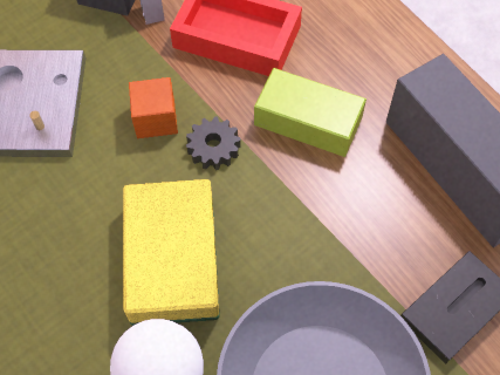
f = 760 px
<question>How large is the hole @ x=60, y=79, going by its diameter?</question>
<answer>0.01 m</answer>
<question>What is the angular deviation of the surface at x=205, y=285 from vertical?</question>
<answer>90 degrees</answer>
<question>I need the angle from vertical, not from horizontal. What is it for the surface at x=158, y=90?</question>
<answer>90 degrees</answer>
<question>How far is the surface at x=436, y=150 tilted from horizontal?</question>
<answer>90 degrees</answer>
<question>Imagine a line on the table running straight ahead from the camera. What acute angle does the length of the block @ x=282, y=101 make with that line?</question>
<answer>66 degrees</answer>
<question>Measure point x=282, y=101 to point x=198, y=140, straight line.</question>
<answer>0.07 m</answer>
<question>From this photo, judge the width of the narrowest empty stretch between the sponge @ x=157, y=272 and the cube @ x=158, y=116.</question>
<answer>0.05 m</answer>
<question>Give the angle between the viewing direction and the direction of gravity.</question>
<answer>28 degrees</answer>
